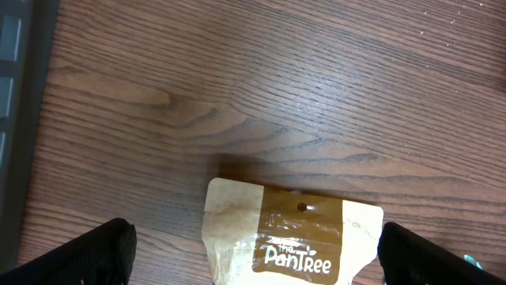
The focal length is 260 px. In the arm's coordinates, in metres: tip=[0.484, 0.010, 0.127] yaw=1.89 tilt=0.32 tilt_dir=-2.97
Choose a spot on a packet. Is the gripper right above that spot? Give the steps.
Packet: at (285, 237)
Spot straight below the gripper: (245, 160)
Offset right in the picture ≈ 0.029 m
Offset up in the picture ≈ -0.052 m
Picture right, in the arm's axes = (cos(yaw), sin(yaw)) = (cos(1.89), sin(1.89)) = (-0.314, 0.949)
Picture up, in the arm's axes = (-sin(yaw), cos(yaw)) = (-0.949, -0.314)
Move = offset right * picture right + offset up * picture up = 0.029 * (-0.314, 0.949) + (-0.052) * (-0.949, -0.314) = (0.040, 0.044) m
Target = tip + move = (0.484, 0.010) + (0.040, 0.044) = (0.524, 0.054) m
Length of the move = sqrt(0.040^2 + 0.044^2) = 0.059 m
Lined up (within 0.02 m)? 0.059 >= 0.02, so no
